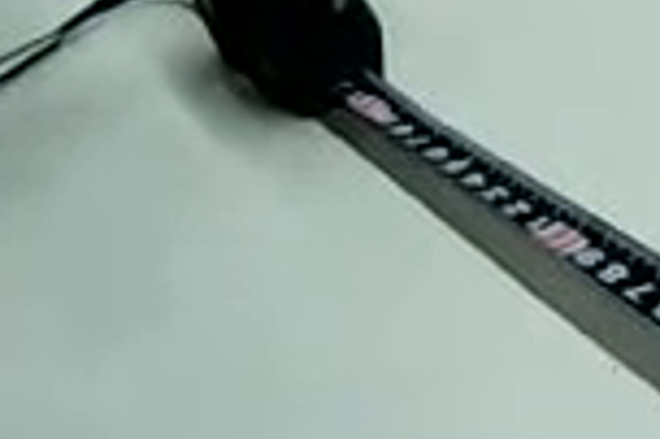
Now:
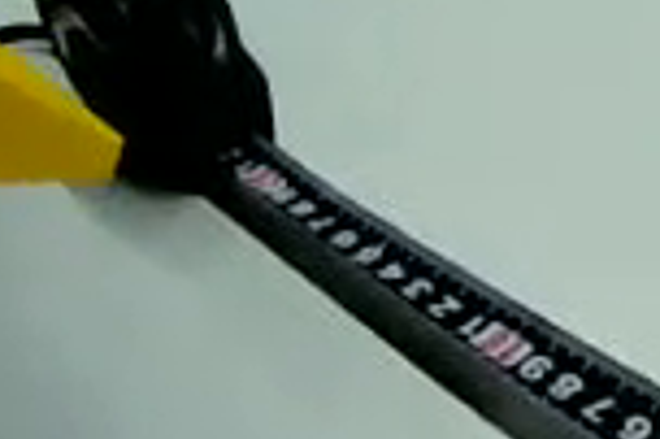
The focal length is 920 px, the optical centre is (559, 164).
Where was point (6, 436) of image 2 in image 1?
[117, 306]
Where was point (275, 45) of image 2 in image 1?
[392, 5]
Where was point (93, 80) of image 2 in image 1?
[225, 18]
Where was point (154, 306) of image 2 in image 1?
[264, 207]
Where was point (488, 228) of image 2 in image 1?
[567, 158]
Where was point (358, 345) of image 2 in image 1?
[441, 244]
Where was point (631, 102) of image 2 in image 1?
out of view
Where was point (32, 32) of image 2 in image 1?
out of view
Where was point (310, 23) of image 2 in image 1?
out of view
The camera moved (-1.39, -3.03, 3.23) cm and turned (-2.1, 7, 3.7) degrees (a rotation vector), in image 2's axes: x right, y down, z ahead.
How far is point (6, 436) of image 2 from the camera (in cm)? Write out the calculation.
Same point in image 1: (117, 306)
Lens distortion: too large to triangulate
Estimated depth ≈ 21.3 cm
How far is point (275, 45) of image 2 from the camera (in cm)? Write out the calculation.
Same point in image 1: (392, 5)
Lens distortion: too large to triangulate
Estimated depth ≈ 34.0 cm
